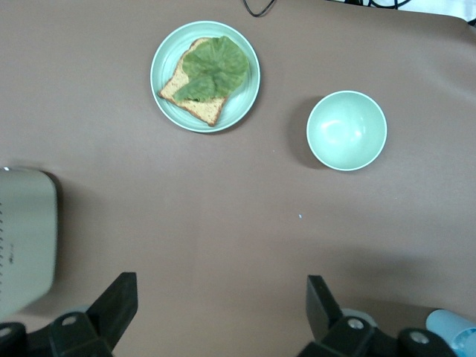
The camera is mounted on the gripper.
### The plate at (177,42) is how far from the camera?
It's about 53 centimeters away.

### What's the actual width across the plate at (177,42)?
It measures about 20 centimeters.

